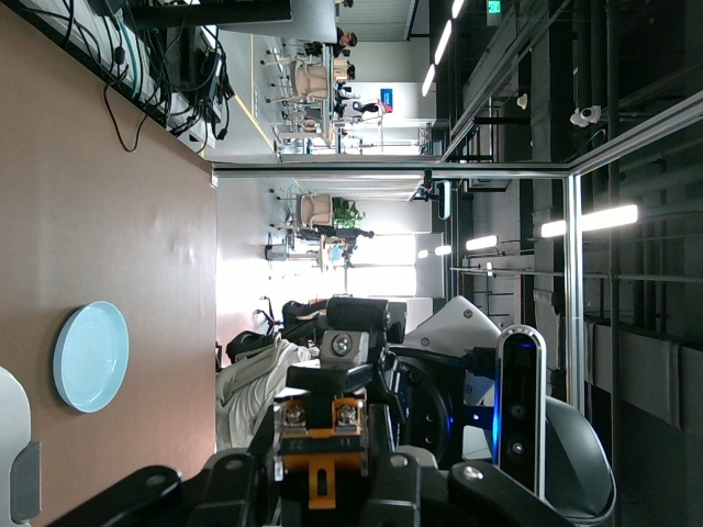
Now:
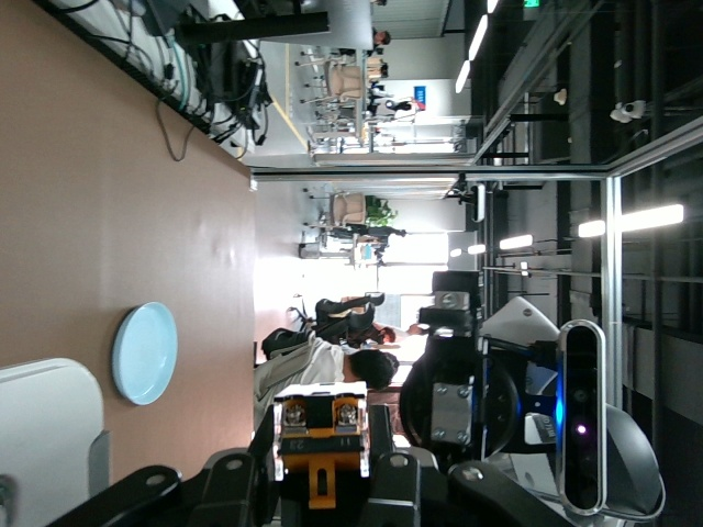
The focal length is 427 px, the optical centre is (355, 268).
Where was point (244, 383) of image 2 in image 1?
[205, 388]
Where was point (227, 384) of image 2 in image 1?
[187, 389]
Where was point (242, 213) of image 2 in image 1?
[202, 210]
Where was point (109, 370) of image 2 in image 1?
[49, 375]
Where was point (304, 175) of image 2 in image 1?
[268, 171]
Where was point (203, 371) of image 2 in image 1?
[160, 375]
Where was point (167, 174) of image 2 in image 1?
[117, 165]
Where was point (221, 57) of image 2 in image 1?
[177, 45]
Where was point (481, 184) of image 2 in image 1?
[447, 182]
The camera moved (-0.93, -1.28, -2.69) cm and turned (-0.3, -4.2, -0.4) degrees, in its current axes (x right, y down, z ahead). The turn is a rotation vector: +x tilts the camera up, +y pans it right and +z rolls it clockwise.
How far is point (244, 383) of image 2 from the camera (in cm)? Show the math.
Match in image 1: (205, 388)
Lens distortion: small
With the camera's turn undone = (205, 388) rotated by (0.3, 4.2, 0.4) degrees = (239, 382)
Shift in x = 239 − 244 = -5 px, too small to triangulate
Depth ≈ 138.2 cm
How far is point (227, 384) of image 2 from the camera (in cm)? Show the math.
Match in image 1: (187, 389)
Lens distortion: small
With the camera's turn undone = (187, 389) rotated by (0.3, 4.2, 0.4) degrees = (222, 382)
Shift in x = 222 − 227 = -5 px, too small to triangulate
Depth ≈ 123.4 cm
